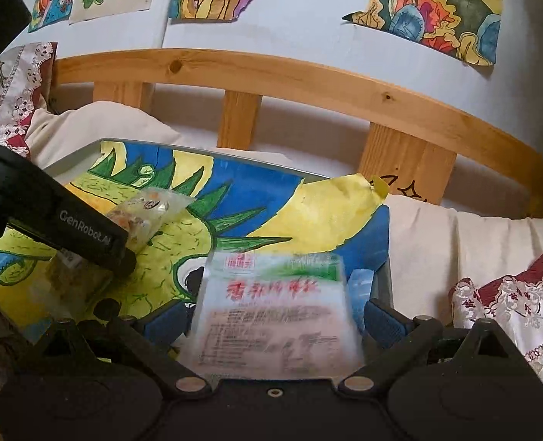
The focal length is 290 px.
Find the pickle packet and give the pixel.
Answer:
[276, 309]

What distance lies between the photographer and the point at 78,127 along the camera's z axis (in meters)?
0.327

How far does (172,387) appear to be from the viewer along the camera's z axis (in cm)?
5.2

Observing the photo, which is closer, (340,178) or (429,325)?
(429,325)

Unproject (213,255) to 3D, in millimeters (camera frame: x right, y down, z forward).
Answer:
(-44, 27, 214)

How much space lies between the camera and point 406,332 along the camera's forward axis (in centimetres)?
8.7

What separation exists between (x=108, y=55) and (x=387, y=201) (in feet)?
1.555

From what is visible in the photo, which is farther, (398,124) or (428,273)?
(398,124)

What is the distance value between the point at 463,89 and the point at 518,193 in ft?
0.555

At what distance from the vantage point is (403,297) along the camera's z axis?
0.193m

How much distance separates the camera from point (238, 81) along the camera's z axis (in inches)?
13.09

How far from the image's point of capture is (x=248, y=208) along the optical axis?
27.8cm

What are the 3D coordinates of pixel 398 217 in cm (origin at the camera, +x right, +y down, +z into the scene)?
(12.7, -0.4, 26.8)

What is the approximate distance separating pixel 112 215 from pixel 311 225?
6.80 inches

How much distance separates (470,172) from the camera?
31.0 cm

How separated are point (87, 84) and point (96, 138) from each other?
190 mm

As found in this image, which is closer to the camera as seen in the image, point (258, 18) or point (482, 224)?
point (482, 224)

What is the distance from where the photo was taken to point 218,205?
0.277 meters
